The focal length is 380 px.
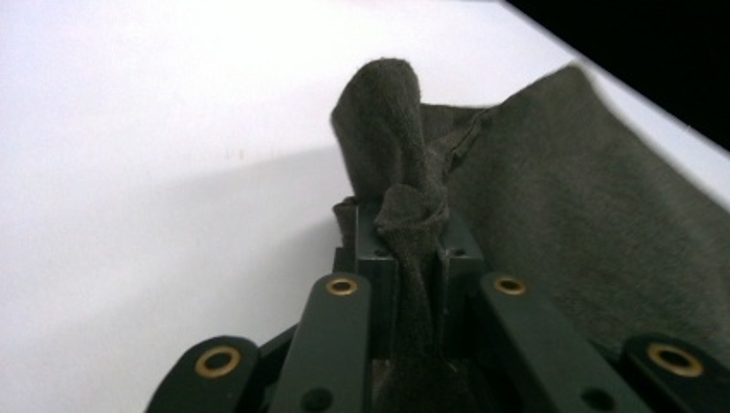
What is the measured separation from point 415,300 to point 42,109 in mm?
180

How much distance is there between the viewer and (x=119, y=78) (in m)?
0.18

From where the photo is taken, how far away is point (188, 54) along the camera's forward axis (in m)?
0.21

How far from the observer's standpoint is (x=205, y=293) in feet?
0.42

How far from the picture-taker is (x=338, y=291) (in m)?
0.07

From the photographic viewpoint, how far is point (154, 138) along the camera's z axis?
0.548ft

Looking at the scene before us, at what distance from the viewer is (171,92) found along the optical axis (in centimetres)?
19.0

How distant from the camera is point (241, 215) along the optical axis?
0.504 feet

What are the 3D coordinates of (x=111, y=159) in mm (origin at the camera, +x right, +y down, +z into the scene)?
(-105, -20, 153)

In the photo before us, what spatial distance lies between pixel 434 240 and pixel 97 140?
0.500ft

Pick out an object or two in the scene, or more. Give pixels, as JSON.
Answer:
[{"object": "folded dark grey-green cloth garment", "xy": [584, 224]}]

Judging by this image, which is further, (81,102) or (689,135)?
(689,135)

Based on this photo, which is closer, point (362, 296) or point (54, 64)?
point (362, 296)

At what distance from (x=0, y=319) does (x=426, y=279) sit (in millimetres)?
122

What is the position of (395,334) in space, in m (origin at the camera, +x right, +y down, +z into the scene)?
(0.007, 0.029, 0.083)

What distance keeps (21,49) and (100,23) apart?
4.5 cm

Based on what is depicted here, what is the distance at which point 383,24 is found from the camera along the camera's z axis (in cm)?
32.2

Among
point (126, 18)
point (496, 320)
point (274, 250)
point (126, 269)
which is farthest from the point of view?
point (126, 18)
